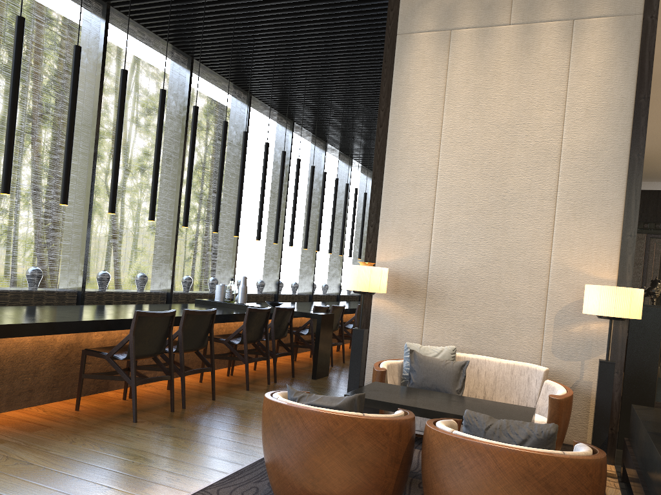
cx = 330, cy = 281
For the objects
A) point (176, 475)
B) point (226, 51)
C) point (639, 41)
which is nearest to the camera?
point (176, 475)

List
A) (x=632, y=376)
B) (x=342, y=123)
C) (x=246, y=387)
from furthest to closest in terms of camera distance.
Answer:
1. (x=342, y=123)
2. (x=246, y=387)
3. (x=632, y=376)

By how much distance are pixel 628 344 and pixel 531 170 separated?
5.40 feet

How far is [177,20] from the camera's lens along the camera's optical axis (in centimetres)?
655

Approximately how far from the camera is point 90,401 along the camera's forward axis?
4.71 metres

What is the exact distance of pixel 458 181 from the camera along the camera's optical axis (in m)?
4.78

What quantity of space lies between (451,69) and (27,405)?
433 cm

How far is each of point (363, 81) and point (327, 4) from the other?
220 cm

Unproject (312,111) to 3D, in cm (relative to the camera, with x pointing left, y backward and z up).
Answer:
(30, -962, 287)

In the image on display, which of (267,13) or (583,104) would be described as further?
(267,13)

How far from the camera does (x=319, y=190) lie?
463 inches

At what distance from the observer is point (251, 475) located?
3348 mm

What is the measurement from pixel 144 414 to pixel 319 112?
21.5 ft

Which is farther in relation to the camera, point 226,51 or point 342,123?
point 342,123

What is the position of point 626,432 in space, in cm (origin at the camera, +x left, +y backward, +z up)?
(-243, -468, -124)

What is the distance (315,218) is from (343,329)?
4.17 meters

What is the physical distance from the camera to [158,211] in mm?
7742

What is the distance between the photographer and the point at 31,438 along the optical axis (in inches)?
144

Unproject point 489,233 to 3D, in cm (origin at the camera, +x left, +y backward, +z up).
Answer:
(-130, -467, 39)

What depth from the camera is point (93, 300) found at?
21.3ft

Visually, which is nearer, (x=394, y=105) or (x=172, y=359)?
(x=172, y=359)

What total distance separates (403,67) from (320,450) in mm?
3633

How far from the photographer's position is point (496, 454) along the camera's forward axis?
2.27 meters
